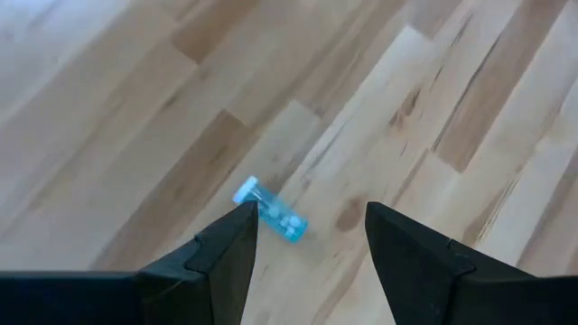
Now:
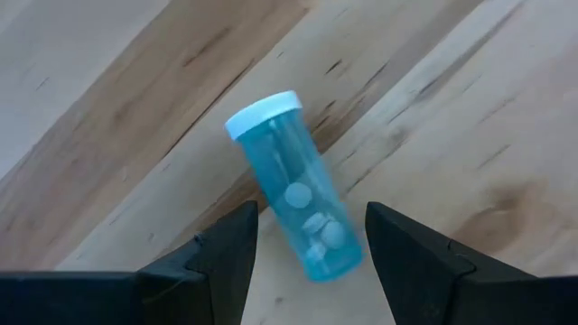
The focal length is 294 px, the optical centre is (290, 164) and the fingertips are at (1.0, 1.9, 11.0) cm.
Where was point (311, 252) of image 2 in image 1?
[287, 232]
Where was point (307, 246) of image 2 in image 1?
[285, 230]
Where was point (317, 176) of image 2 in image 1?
[278, 204]
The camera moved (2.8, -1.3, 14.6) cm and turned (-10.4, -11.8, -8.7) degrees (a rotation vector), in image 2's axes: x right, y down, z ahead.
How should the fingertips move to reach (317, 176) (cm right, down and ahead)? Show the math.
In image 1: (278, 204)
Lens distortion: small, but the point shifts too little to triangulate reliably
Depth: about 10.5 cm
Right of the camera = (x - centre x) * depth / focal length = (317 - 290) * 10.5 / 294 = 1.0 cm
Down from the camera = (y - centre y) * depth / focal length = (176 - 164) * 10.5 / 294 = 0.4 cm
Offset = (right, down, depth) - fingertips = (1.0, 0.4, 10.5) - (1.0, 1.9, 11.0) = (0.0, -1.5, -0.5) cm
Between the fingers? maybe
